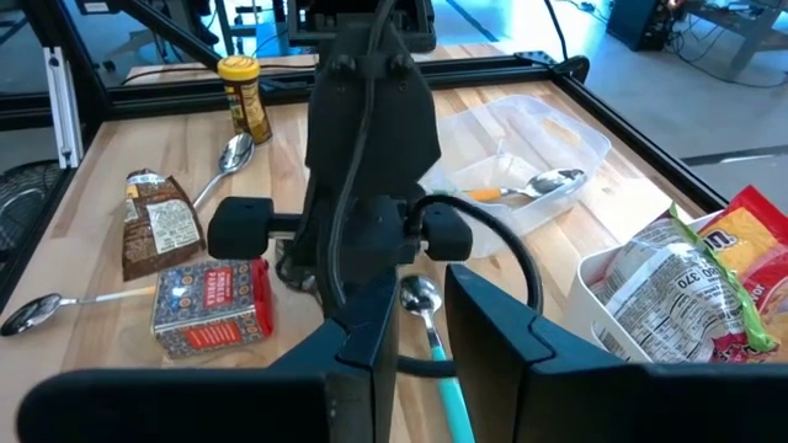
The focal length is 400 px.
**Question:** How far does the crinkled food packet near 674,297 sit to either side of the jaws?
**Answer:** 6.5 inches to the right.

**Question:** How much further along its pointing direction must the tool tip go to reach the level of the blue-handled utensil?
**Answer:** 8.6 inches.

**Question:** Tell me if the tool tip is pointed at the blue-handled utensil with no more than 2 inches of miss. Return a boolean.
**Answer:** False

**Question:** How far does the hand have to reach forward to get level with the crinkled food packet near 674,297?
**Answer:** 4.6 inches.

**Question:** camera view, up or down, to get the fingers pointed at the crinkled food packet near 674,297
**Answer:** Down.

